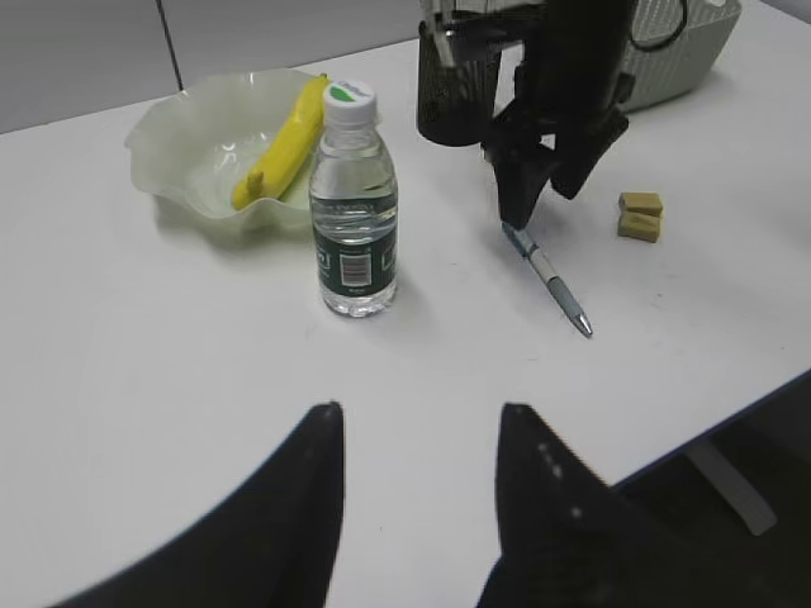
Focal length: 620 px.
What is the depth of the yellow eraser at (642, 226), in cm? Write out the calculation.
Real span ≈ 3.1 cm
Opposite edges: (620, 222), (658, 230)
Apparent span = √((658 - 620)² + (230 - 222)²) = 39 px
Depth = focal length × real span / apparent span = 620 × 3.1 / 39 = 49.3 cm
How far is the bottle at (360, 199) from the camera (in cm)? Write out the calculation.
Real span ≈ 5.5 cm
Opposite edges: (311, 199), (397, 199)
Apparent span = 397 - 311 = 86 px
Depth = focal length × real span / apparent span = 620 × 5.5 / 86 = 39.7 cm
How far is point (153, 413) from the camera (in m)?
0.402
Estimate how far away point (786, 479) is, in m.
1.090
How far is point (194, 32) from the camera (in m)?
0.643
